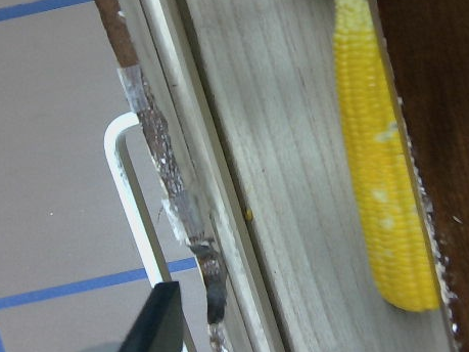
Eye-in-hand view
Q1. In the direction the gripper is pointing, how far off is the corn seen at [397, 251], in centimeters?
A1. The approach depth from the fingertips to the corn seen at [397, 251] is about 7.8 cm.

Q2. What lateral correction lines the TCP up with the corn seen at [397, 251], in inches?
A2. To line the gripper up with the corn seen at [397, 251], it needs to move 1.7 in to the right.

